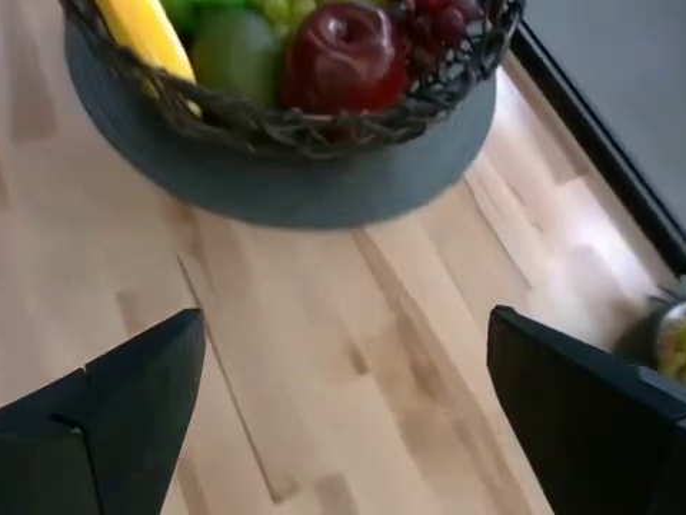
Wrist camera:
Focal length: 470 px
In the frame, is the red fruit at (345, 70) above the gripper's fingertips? yes
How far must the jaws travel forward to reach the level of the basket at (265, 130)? 166 millimeters
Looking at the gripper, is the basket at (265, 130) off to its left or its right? left
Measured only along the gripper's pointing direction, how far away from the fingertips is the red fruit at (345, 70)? 199 millimeters
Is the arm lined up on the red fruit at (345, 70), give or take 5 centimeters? no
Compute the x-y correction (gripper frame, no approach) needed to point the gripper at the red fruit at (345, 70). 7 millimeters right, then 63 millimeters up
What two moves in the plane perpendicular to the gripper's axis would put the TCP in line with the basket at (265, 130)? 38 millimeters left, then 32 millimeters up
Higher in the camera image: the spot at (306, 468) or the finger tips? the finger tips
